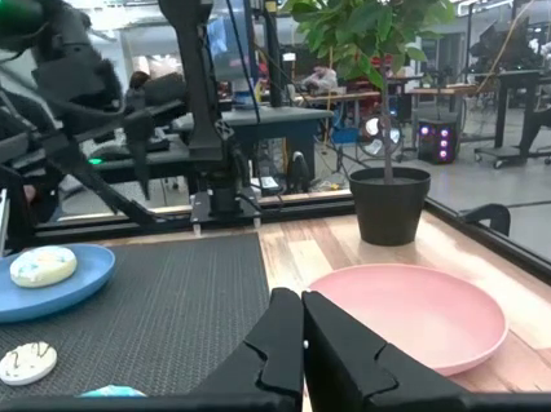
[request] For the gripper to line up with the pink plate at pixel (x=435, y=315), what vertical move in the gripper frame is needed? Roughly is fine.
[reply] Shift 7 in down to line up.
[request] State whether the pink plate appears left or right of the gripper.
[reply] For the pink plate, it's right.
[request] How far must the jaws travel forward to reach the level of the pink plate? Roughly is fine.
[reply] 11 in from the fingertips.
